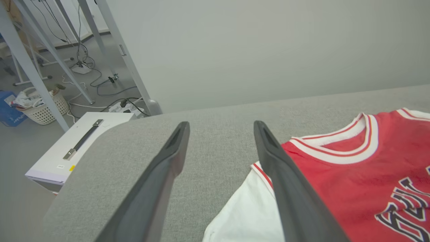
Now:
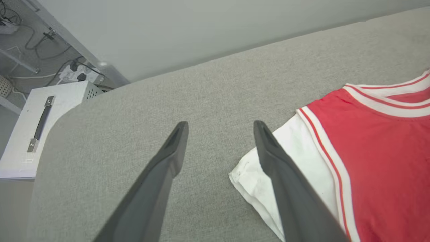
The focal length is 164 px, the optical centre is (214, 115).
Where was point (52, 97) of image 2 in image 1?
[101, 120]
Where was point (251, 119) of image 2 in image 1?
hidden
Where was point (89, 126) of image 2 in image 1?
[136, 133]
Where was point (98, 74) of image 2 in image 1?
[140, 112]
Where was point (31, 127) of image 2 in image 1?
[75, 139]
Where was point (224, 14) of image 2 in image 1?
[253, 77]
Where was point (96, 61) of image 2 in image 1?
[148, 97]
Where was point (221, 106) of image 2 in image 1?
[244, 132]
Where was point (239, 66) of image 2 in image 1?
[262, 107]
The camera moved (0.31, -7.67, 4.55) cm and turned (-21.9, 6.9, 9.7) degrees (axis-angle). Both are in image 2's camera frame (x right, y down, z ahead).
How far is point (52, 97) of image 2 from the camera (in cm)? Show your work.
Match in image 1: (101, 120)
Lens distortion: too large to triangulate
Depth ≈ 56.0 cm
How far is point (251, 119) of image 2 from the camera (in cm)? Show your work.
Match in image 1: hidden, so can't triangulate
Depth ≈ 22.9 cm
